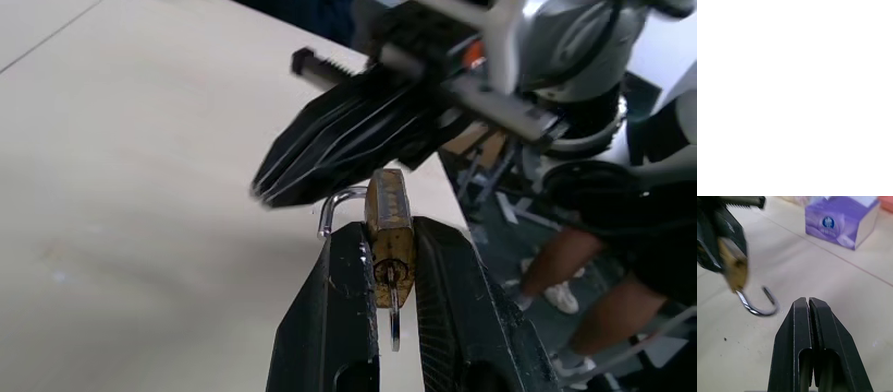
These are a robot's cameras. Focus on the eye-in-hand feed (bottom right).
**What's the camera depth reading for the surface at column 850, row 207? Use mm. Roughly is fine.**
283

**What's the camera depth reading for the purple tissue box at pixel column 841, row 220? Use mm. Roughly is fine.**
281

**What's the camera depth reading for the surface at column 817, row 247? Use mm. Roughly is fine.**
320

